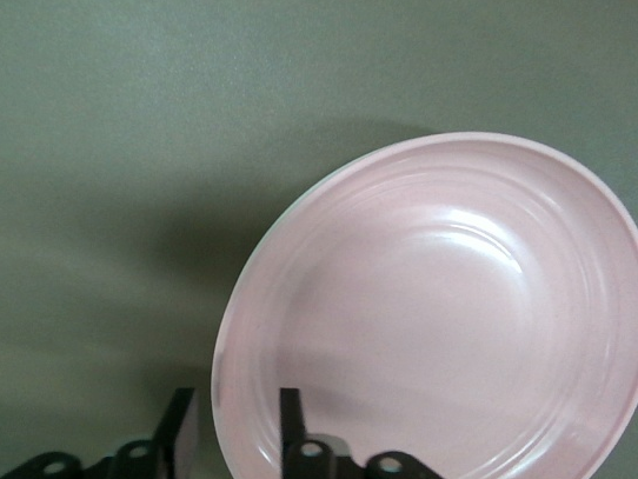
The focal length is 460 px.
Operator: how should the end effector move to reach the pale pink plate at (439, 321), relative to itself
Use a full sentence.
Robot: Your fingertips get to the pale pink plate at (439, 321) if you move the hand 3.5 inches right, 0.9 inches up and 1.8 inches forward.
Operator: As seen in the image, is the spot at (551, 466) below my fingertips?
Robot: Yes.
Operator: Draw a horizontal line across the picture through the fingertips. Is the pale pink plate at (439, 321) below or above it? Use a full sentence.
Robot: In the picture, the pale pink plate at (439, 321) is above the fingertips.
